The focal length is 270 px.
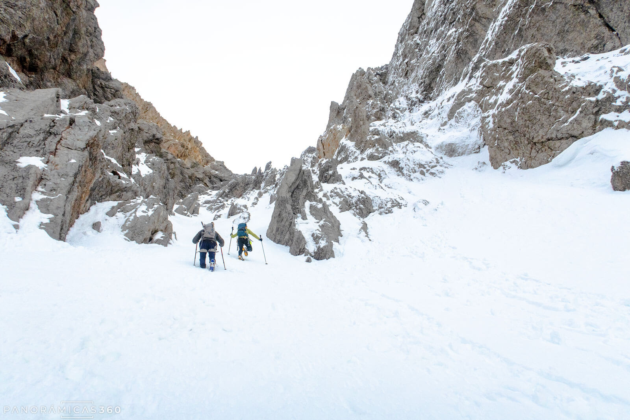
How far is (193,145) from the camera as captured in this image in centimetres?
7925

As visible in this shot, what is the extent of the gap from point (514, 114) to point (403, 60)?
3894 centimetres

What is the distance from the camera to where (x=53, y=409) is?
9.04ft

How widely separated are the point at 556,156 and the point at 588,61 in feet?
32.0

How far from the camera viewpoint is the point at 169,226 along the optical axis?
15.7 m

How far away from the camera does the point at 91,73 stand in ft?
73.8

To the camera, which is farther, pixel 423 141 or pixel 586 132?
pixel 423 141

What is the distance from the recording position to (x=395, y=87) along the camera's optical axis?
5434 cm

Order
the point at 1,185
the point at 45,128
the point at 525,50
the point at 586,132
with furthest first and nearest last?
the point at 525,50 → the point at 586,132 → the point at 45,128 → the point at 1,185

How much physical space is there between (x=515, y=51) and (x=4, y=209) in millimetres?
39080

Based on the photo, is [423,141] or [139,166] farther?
[423,141]

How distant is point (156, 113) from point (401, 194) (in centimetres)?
7113

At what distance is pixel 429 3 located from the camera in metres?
53.6

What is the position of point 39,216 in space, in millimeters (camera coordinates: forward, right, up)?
(10031, -10299, -235)

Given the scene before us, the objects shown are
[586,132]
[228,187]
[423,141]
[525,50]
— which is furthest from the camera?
[228,187]

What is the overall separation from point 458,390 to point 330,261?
12.4 meters

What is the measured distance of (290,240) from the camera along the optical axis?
1823 centimetres

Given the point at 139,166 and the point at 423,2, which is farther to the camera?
the point at 423,2

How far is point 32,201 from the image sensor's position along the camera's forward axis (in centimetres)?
1025

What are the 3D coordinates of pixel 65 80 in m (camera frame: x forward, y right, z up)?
(19.16, -17.81, 9.21)

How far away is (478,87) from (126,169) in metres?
36.3

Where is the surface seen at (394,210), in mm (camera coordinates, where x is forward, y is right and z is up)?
(24234, 7193, -71)

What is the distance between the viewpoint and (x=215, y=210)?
4447cm
